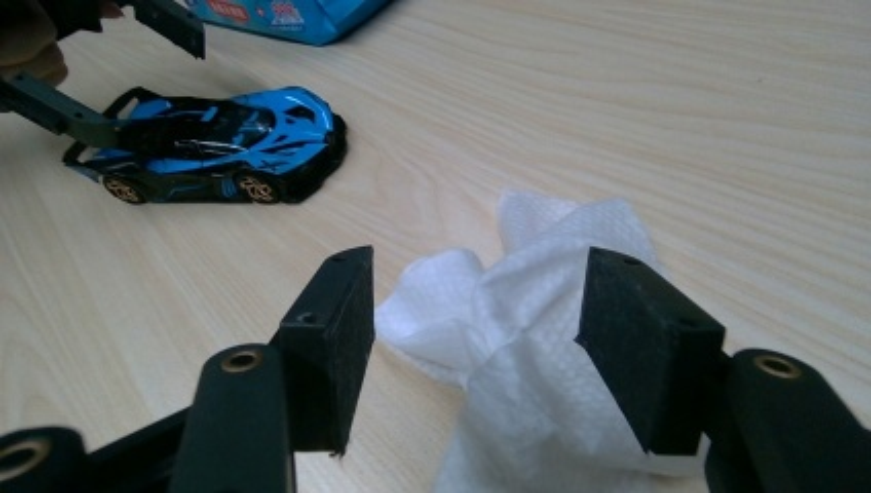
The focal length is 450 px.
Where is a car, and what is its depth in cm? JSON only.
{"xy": [249, 148], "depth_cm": 22.3}
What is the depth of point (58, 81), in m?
0.267
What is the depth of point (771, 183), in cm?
16.9
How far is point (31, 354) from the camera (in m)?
0.200
